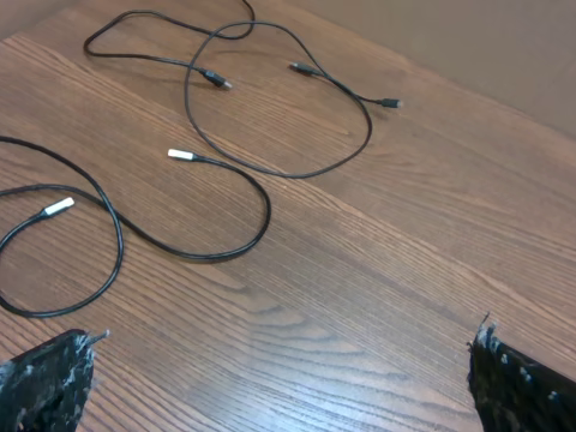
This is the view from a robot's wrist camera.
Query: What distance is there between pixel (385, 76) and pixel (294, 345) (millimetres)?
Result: Approximately 482 millimeters
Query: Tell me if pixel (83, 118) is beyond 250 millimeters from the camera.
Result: Yes
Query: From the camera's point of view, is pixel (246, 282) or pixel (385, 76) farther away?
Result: Pixel (385, 76)
